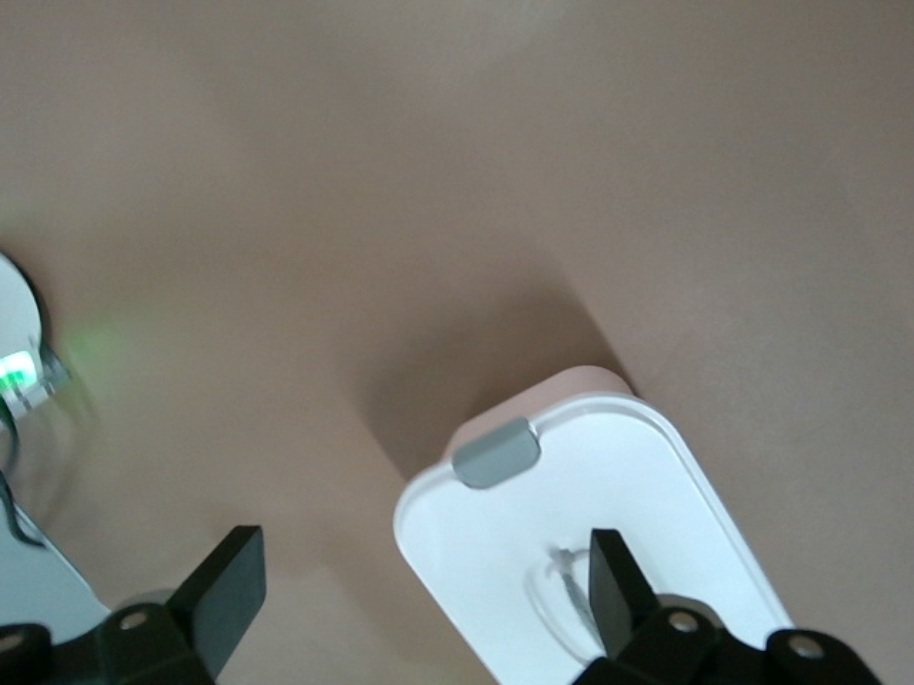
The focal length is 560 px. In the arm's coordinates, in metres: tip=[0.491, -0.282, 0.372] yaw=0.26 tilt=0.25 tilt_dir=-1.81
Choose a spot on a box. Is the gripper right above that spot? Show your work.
Box: at (627, 455)
Going straight down, the gripper lands at: (496, 296)
Gap right in the image ≈ 0.099 m
Gap up in the image ≈ -0.081 m
Image right, in the arm's axes = (cos(yaw), sin(yaw)) = (cos(0.26), sin(0.26)) = (0.966, 0.257)
Image up, in the arm's axes = (-sin(yaw), cos(yaw)) = (-0.257, 0.966)
Move = gap right * image right + gap up * image up = 0.099 * (0.966, 0.257) + (-0.081) * (-0.257, 0.966) = (0.116, -0.053) m
Goal = tip + move = (0.491, -0.282) + (0.116, -0.053) = (0.607, -0.335) m
Length of the move = sqrt(0.116^2 + (-0.053)^2) = 0.128 m
Lined up (within 0.02 m)? 0.128 >= 0.02, so no
